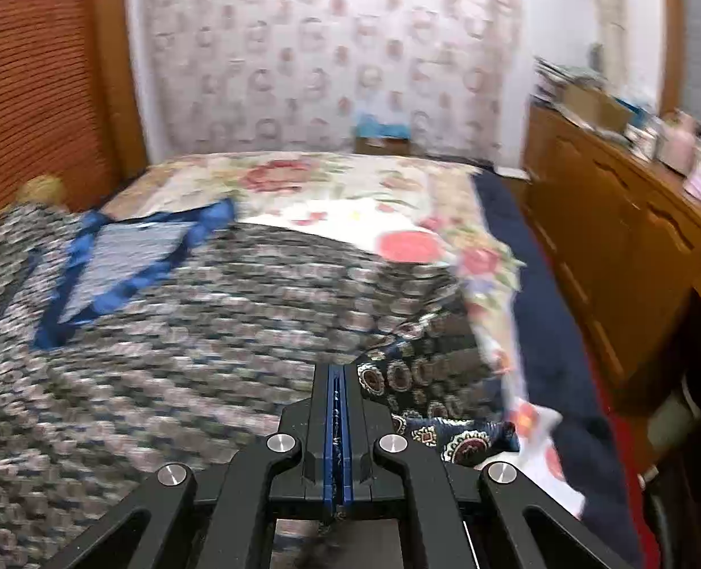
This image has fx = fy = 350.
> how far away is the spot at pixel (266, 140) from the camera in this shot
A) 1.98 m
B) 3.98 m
A
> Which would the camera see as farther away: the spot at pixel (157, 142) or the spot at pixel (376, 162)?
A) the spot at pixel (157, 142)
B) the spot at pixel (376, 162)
A
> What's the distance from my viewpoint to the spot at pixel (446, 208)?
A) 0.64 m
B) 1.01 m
B
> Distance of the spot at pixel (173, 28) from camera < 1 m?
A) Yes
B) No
B
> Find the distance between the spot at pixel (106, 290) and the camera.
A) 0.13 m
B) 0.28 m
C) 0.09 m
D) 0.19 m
B
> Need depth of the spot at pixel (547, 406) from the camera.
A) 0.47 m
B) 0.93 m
A
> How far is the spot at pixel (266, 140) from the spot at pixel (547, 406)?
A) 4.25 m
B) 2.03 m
B
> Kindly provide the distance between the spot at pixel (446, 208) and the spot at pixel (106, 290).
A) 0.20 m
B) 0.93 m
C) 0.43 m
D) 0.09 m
B
